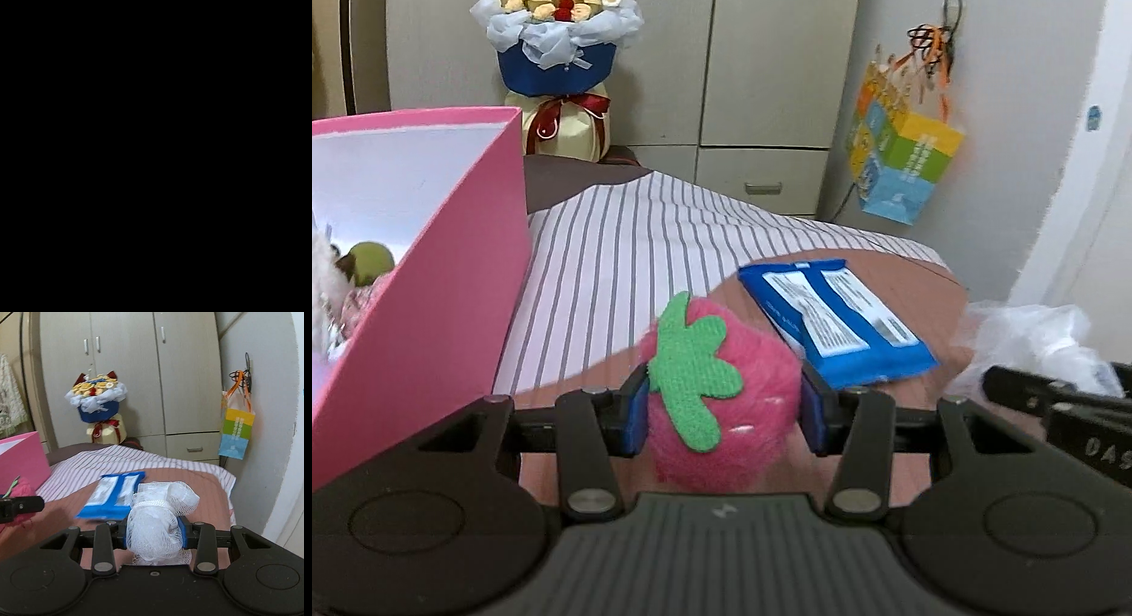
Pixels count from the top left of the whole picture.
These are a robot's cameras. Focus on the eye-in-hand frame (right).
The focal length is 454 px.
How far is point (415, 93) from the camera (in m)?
0.75
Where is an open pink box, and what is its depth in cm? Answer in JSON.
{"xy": [431, 278], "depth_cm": 13.4}
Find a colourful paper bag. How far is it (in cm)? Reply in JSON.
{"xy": [903, 162], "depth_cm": 67.7}
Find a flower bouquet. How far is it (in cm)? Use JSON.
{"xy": [556, 48], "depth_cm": 56.8}
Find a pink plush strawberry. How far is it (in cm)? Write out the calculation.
Location: (751, 424)
Edges: (649, 373), (786, 436)
Span in the image = sqrt((786 - 649)**2 + (436 - 373)**2) = 151 px
True span ~ 4.5 cm
Depth = focal length * true span / span in the image = 454 * 4.5 / 151 = 13.5 cm
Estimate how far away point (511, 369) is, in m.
0.23
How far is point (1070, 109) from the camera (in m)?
0.44
